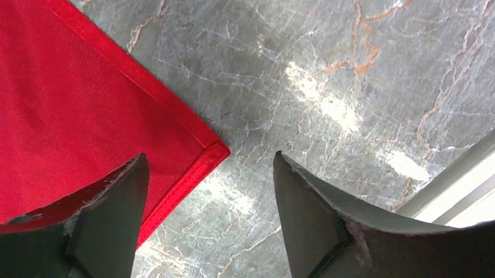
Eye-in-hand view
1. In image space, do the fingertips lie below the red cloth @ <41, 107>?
yes
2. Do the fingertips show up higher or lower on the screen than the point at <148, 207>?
higher
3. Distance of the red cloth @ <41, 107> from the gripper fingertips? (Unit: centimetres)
9.1
